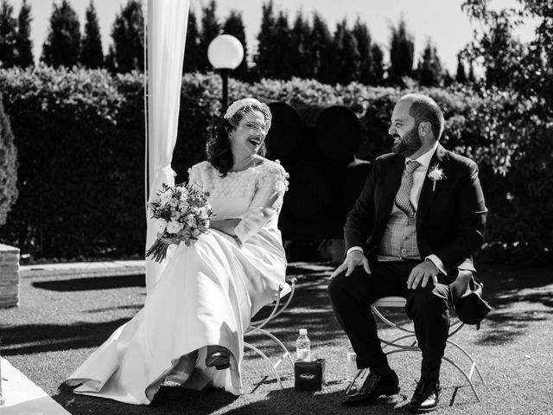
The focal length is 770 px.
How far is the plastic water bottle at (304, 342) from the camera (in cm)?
447.3
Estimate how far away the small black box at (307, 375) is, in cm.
416.8
